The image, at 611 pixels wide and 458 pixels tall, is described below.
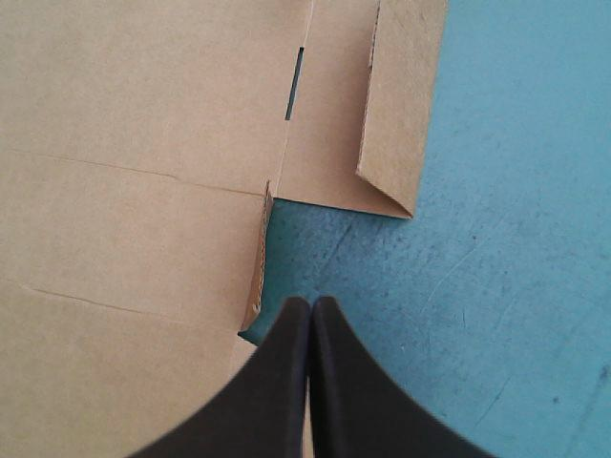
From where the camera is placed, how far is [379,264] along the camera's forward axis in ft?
1.110

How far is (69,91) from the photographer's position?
1.250 ft

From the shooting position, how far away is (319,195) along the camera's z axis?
1.144ft

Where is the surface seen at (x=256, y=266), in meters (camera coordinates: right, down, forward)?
(-0.035, 0.043, 0.339)

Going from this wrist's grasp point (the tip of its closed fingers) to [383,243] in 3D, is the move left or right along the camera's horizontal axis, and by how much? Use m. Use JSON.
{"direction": "right", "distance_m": 0.056}

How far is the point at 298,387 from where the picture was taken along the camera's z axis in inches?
3.17

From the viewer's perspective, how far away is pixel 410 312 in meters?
0.331

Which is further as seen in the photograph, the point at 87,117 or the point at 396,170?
the point at 87,117

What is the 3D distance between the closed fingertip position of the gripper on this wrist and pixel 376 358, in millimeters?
223

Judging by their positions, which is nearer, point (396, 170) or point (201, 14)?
point (396, 170)

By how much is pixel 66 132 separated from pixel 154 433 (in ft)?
0.776

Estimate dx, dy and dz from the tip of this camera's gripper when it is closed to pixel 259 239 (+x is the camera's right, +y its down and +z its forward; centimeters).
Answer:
(-3.4, -0.8, 22.2)

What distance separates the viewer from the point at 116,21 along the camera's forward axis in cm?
38.8

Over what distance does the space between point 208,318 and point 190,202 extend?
87mm

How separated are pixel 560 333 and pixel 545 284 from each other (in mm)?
33

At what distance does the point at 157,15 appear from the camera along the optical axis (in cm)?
38.6

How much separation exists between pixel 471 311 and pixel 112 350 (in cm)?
25.6

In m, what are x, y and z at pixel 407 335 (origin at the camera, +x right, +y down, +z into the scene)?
(0.071, 0.089, 0.329)

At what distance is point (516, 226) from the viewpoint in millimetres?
335

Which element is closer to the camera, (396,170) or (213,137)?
(396,170)

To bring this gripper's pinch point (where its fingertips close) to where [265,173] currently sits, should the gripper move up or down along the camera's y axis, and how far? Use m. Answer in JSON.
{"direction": "up", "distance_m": 0.058}

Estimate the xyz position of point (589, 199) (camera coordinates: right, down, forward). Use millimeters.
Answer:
(200, -5, 334)

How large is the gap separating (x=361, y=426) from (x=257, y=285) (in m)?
0.266

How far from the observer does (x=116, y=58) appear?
0.382 metres

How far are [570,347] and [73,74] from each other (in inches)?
16.55
